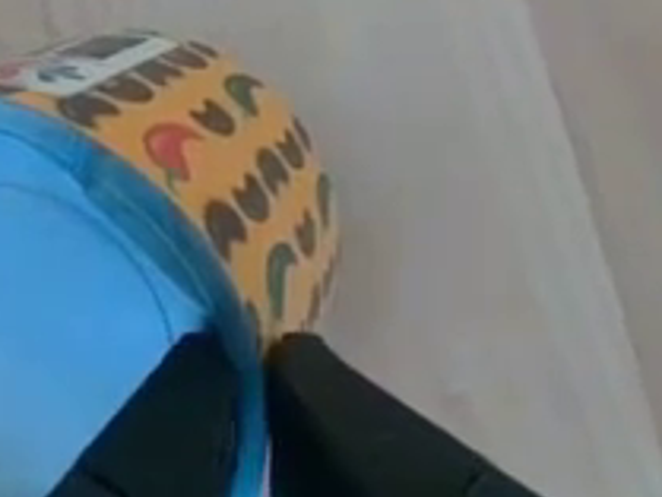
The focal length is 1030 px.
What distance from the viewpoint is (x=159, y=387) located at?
0.090 metres

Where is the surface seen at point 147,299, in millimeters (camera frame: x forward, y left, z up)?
(113, 21, -6)

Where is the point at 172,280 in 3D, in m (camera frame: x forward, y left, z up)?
(0.109, 0.017, -0.003)

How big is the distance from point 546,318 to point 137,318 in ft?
0.283

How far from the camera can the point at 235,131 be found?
0.137 m

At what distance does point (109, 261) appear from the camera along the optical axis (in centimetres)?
11.2

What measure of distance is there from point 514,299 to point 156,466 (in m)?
0.114

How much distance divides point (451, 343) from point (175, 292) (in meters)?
0.078

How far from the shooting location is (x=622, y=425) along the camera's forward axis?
0.180m

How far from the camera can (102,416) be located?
119mm

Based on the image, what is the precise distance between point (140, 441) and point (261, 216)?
0.052 metres

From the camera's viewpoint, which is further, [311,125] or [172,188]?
[311,125]

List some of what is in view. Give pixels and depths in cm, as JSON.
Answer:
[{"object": "silvery lid", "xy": [1, 346], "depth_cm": 11.7}]

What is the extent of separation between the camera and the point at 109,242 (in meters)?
0.111

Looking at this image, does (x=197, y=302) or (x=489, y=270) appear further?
(x=489, y=270)

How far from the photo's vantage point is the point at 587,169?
0.592ft

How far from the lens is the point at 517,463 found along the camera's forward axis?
0.179 metres
